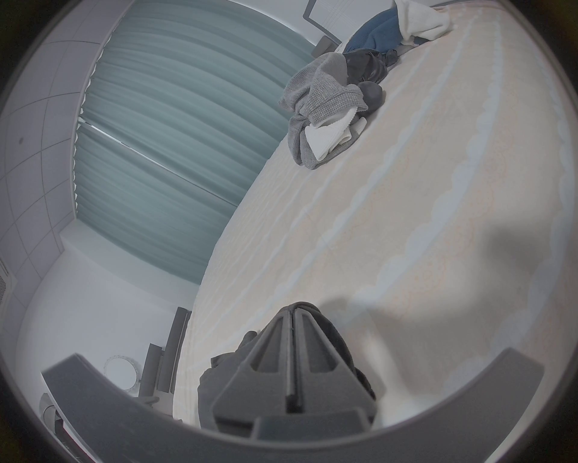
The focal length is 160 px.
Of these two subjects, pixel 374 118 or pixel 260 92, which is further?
pixel 260 92

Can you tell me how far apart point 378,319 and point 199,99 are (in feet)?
5.57

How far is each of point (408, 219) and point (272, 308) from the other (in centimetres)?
17.4

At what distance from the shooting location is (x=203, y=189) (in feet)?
4.78

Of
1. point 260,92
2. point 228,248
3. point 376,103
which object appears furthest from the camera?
point 260,92

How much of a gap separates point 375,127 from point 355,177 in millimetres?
87

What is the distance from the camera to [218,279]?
0.57 meters

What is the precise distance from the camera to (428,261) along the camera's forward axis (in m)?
0.07

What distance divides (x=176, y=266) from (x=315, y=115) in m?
2.62

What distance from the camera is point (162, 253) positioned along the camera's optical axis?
6.061ft

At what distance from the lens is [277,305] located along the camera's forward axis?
0.592 feet

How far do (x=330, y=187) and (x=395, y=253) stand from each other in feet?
0.43

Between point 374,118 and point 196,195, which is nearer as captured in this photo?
point 374,118

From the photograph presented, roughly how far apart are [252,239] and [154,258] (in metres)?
2.44

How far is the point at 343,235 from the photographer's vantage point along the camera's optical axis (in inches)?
5.70

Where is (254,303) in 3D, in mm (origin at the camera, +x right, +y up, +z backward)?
(-54, -114, -231)

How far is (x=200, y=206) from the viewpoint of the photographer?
1.56 m

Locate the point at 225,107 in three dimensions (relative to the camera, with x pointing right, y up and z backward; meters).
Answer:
(-0.537, 1.064, -1.065)

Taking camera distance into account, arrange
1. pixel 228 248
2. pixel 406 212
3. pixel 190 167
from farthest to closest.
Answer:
pixel 190 167 → pixel 228 248 → pixel 406 212

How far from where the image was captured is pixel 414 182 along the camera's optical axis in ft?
0.33

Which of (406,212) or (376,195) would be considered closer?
(406,212)

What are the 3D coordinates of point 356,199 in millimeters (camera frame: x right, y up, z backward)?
(69, 33, -150)

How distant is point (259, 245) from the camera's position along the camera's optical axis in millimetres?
336
